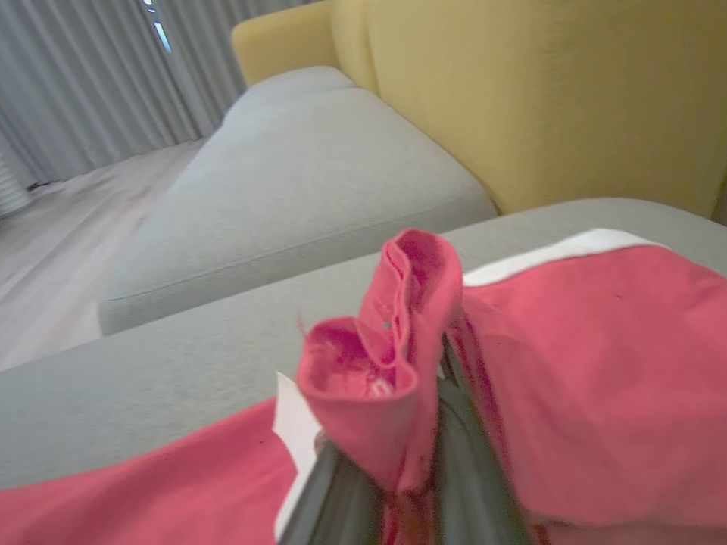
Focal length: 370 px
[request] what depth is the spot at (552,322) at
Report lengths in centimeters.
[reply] 16.2 cm
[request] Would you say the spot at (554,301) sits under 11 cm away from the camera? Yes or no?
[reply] no
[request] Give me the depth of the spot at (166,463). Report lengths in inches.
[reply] 6.4 in
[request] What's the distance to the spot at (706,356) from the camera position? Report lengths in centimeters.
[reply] 13.5 cm
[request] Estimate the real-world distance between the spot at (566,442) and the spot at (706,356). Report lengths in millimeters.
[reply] 80 mm
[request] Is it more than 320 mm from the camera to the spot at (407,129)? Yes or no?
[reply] yes
